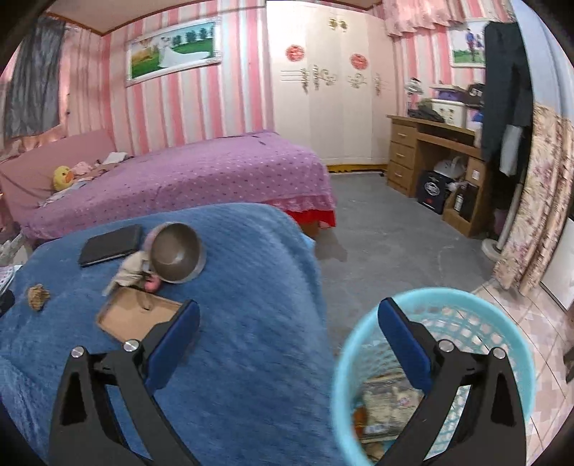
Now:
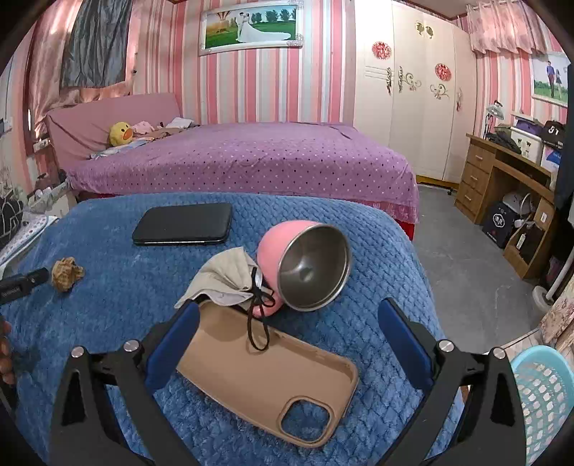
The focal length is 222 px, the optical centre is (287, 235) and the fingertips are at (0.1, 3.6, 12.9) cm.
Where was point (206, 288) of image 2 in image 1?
[117, 278]
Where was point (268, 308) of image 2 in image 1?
[151, 283]
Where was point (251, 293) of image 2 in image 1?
[141, 275]
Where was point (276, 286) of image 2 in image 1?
[153, 269]
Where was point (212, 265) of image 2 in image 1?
[123, 266]
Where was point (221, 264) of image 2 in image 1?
[127, 264]
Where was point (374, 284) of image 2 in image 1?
[225, 257]
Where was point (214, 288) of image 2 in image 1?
[121, 278]
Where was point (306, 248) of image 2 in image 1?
[168, 241]
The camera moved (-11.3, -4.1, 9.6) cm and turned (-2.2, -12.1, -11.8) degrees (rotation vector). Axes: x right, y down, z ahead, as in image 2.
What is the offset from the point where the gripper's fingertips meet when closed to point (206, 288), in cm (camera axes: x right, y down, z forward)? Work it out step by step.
Same point in image 1: (117, 278)
Lens distortion: significant, but it mostly cancels in the depth
Corrected for the turn = (117, 278) rotated by (2.2, 12.1, 11.8) degrees = (179, 238)
Disparity in y = 238 - 288 = -50 px
Pixels from centre = 238 - 235 = 3 px
Depth = (focal length × move down - pixels from centre × move ahead) / disparity = (222 × (-4.1) - 3 × 9.6) / (-50) = (-910.2 - 28.8) / (-50) = -939 / (-50) = 18.8 cm
Right of the camera ≈ -7.3 cm
Down from the camera ≈ 4.8 cm
Offset = (right, down, depth) - fingertips = (-7.3, 4.8, 18.8) - (0.1, 3.6, 12.9) = (-7.4, 1.2, 5.9) cm
If I closed now, would that point be between the fingertips? no
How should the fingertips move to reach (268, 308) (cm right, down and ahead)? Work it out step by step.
Same point in image 1: (151, 283)
Lens distortion: too large to triangulate
Depth by eye ≈ 17.9 cm
Right of the camera ≈ -1.6 cm
Down from the camera ≈ 6.1 cm
Offset = (right, down, depth) - fingertips = (-1.6, 6.1, 17.9) - (0.1, 3.6, 12.9) = (-1.7, 2.5, 5.0) cm
If I closed now, would that point be between the fingertips? no
